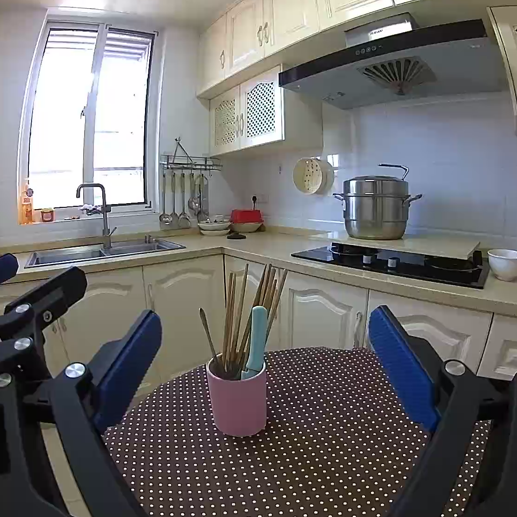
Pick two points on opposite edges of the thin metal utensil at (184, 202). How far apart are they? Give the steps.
Actual span ~ 36.6 cm
Edge pixels: (184, 173), (184, 228)
Span in pixels = 228 - 173 = 55 px
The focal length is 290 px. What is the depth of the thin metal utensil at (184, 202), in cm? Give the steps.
Depth = focal length * actual span / span in pixels = 290 * 36.6 / 55 = 193.0 cm
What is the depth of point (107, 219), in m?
1.50
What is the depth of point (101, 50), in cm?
139.9
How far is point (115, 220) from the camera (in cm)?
156.3
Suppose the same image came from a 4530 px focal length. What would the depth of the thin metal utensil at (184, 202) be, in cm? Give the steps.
Depth = focal length * actual span / span in pixels = 4530 * 36.6 / 55 = 3014.5 cm
